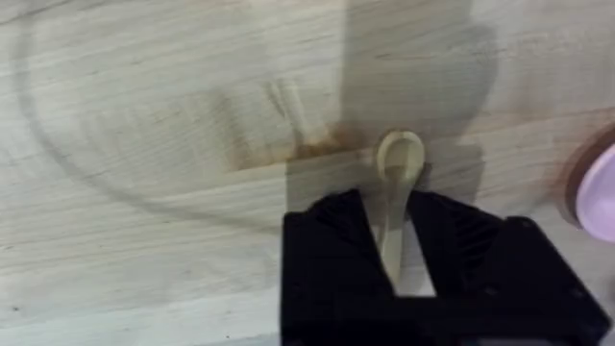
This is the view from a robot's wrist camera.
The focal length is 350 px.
More than 500 millimetres between the camera and the surface at 247,274?
Nope.

what is distance between the surface at 122,18 and the surface at 102,301
(Unit: millimetres) Roughly is fine.
Around 183 millimetres.

Please tell me the depth of the surface at 249,100 as seen from the camera. (Unit: millimetres) Roughly is fine.
Around 175 millimetres.

Report the point-to-point distance between the surface at 380,134 and the surface at 247,274. (Unit: millimetres) Roughly is fine.
Around 124 millimetres.

Length of the straight line joining the surface at 444,19 and the surface at 58,191, in millimetres? Roughly is fine.
Around 220 millimetres.

Less than 400 millimetres from the camera: is that where the surface at 58,191 is?
Yep.

please estimate depth for the surface at 102,301
(Unit: millimetres) Roughly is fine.
Around 236 millimetres.

